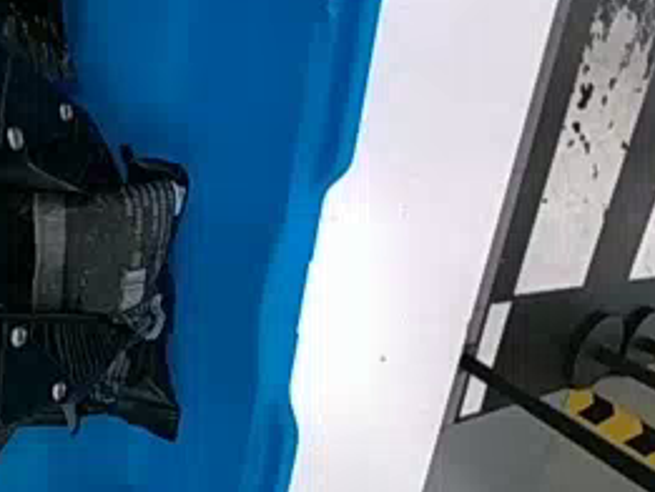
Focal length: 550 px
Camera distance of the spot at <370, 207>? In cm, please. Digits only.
26.1

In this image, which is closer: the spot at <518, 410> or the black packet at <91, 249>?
black packet at <91, 249>

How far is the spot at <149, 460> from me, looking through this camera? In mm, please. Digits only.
216

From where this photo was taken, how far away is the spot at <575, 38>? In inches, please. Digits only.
59.5

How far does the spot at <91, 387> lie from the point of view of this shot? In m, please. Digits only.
0.165

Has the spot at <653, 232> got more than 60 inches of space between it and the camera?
yes

